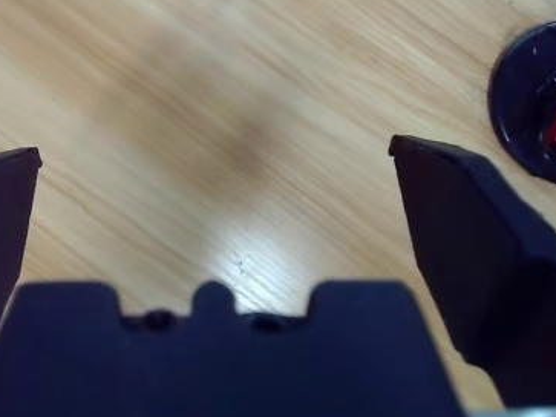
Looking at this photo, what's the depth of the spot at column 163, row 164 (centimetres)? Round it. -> 29
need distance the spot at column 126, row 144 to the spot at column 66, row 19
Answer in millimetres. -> 93
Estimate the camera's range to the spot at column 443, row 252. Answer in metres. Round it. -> 0.10
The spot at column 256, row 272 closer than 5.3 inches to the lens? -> No.
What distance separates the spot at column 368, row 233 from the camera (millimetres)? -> 311
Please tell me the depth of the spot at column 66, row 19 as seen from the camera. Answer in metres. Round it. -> 0.28
